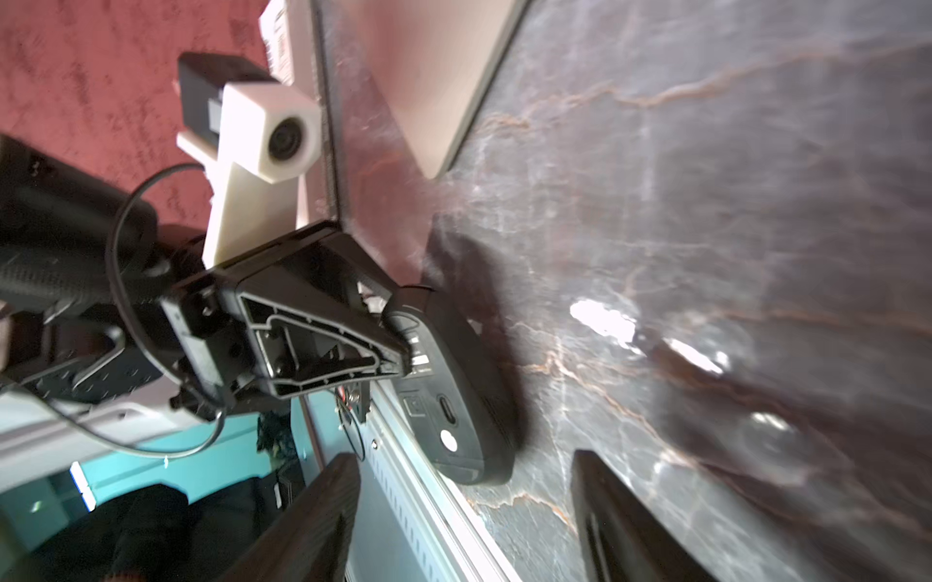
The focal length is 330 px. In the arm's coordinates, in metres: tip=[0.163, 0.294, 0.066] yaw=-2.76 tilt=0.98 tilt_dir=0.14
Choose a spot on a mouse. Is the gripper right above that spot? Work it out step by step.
Mouse: at (454, 393)
Where the gripper would land: (583, 402)
Error right in the image ≈ -0.040 m
Error up in the image ≈ -0.006 m (as if seen from straight overhead; perspective puts the point's pixel above the landing spot)
Image right, in the arm's axes = (cos(yaw), sin(yaw)) = (cos(-2.76), sin(-2.76)) = (-0.928, -0.372)
Image up, in the arm's axes = (-sin(yaw), cos(yaw)) = (0.372, -0.928)
Move = error right × image right + error up × image up = -0.040 × (-0.928, -0.372) + (-0.006) × (0.372, -0.928) = (0.035, 0.020) m
New position = tip + move = (0.163, 0.294) + (0.035, 0.020) = (0.198, 0.314) m
Distance to move = √(0.035² + 0.020²) = 0.040 m
Lined up (within 0.02 m)? 0.040 ≥ 0.02, so no
